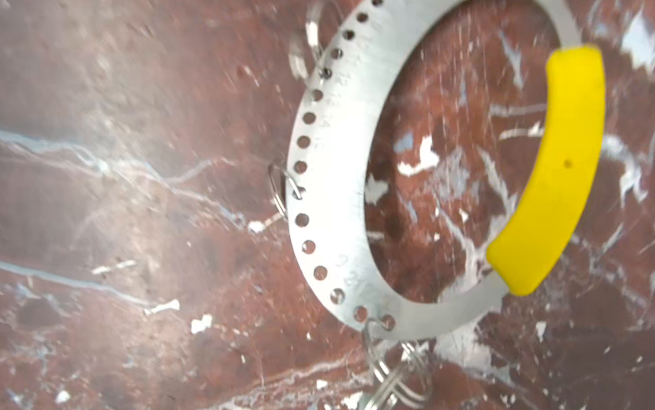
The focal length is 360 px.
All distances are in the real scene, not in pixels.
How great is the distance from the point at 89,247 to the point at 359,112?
0.348ft

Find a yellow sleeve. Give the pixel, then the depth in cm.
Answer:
[555,167], 11.5 cm

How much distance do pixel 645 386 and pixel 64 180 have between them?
0.848 feet

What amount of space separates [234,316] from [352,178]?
6.7 centimetres

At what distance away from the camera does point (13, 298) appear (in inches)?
5.44

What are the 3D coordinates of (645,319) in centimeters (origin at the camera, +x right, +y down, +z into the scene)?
(14.9, 5.0, 14.7)

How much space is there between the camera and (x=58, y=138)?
0.14m

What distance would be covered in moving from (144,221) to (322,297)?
0.227 feet

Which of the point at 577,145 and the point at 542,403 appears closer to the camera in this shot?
the point at 577,145

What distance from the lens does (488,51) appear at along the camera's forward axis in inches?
5.43

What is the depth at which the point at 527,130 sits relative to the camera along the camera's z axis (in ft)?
0.46

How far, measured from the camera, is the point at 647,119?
0.465 feet

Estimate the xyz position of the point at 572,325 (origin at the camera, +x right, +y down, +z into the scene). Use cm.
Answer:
(11.1, 5.1, 14.6)

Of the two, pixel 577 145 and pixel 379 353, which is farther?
pixel 379 353

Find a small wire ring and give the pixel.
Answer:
(391, 383)

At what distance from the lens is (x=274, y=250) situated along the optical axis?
5.51 inches

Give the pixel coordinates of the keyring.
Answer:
(329, 162)

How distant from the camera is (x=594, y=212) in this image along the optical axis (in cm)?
14.3

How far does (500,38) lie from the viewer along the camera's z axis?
13.8cm

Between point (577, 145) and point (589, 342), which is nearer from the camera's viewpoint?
point (577, 145)
